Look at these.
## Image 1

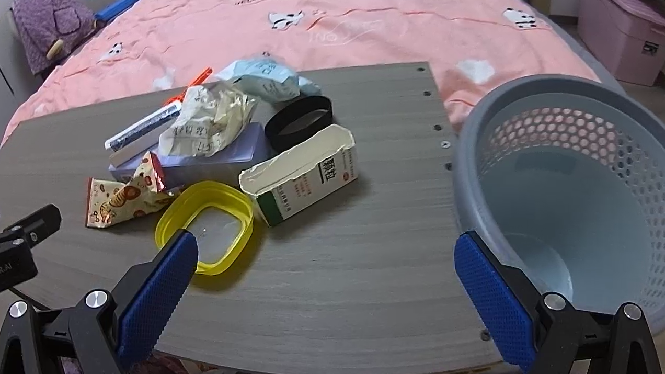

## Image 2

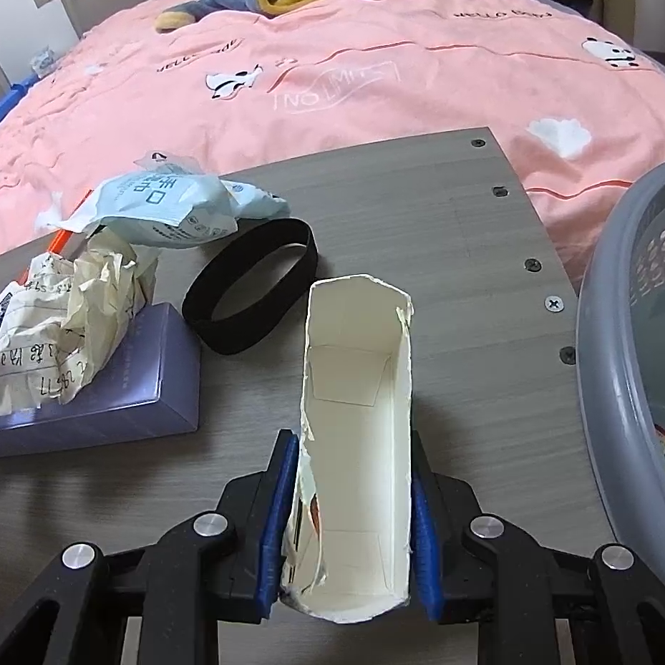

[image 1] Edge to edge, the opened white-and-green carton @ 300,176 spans four centimetres.
